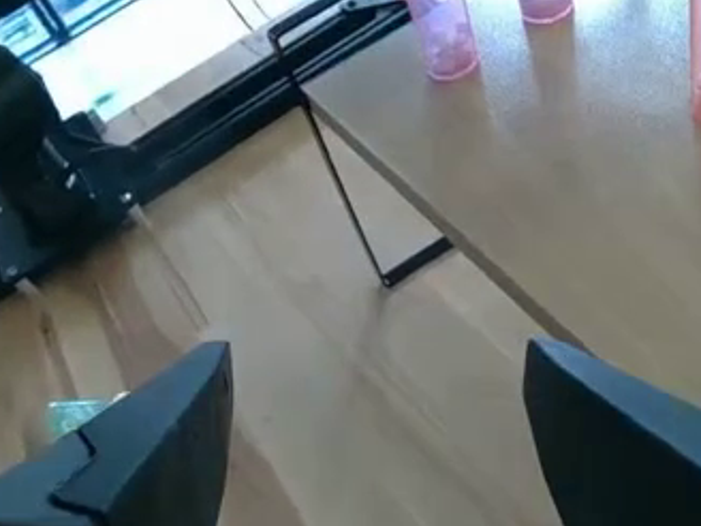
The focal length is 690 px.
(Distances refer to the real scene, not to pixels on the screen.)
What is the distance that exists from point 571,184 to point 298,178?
0.329 m

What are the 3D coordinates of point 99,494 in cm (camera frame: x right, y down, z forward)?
(-2.2, 2.0, 6.0)

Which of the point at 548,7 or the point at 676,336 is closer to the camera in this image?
the point at 676,336

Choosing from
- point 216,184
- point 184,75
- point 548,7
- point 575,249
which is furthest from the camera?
point 184,75

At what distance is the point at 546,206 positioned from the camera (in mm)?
232

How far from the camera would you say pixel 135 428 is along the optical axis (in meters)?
0.074

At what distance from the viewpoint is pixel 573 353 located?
10.2cm

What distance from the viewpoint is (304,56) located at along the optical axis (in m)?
0.646

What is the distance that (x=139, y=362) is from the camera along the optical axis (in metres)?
0.458

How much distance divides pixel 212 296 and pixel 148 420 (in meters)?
0.409

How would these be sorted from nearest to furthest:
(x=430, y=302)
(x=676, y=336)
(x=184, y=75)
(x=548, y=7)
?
(x=676, y=336) → (x=548, y=7) → (x=430, y=302) → (x=184, y=75)

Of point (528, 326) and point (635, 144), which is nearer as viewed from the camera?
point (635, 144)

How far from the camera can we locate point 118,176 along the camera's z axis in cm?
57.9

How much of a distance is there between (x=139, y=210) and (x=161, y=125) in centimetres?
9.5

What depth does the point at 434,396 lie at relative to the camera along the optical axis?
1.212 feet

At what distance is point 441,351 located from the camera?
0.387 m

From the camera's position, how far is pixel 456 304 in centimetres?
40.6

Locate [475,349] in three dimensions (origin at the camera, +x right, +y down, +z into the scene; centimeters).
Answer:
(6.7, 4.7, 38.1)

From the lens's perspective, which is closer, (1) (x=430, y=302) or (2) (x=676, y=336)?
(2) (x=676, y=336)

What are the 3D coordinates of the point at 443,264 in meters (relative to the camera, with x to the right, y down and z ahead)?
(0.057, 0.000, 0.430)

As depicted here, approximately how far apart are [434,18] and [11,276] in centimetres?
41.0

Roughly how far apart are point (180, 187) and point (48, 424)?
227 millimetres

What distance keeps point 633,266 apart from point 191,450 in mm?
162
